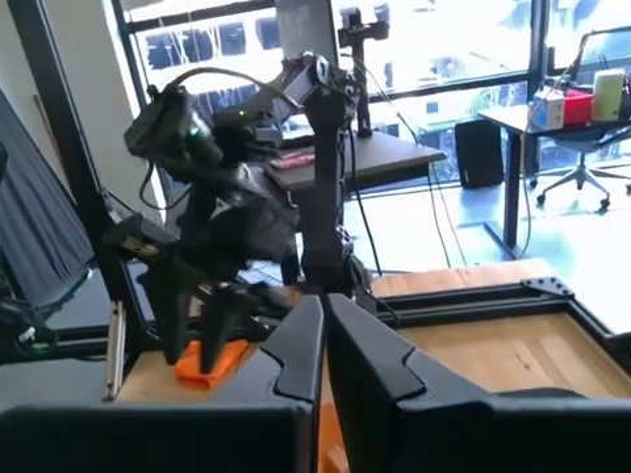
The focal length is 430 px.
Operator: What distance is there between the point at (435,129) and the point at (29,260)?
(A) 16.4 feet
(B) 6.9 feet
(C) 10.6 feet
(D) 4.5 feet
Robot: (C) 10.6 feet
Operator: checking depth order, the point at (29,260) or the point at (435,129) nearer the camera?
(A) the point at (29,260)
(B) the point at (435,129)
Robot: (A) the point at (29,260)
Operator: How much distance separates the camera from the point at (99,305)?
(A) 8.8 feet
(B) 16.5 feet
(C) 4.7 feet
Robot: (A) 8.8 feet
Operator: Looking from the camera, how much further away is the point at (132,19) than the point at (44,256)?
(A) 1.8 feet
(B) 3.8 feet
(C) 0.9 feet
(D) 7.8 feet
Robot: (A) 1.8 feet
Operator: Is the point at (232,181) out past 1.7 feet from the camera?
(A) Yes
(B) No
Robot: (B) No
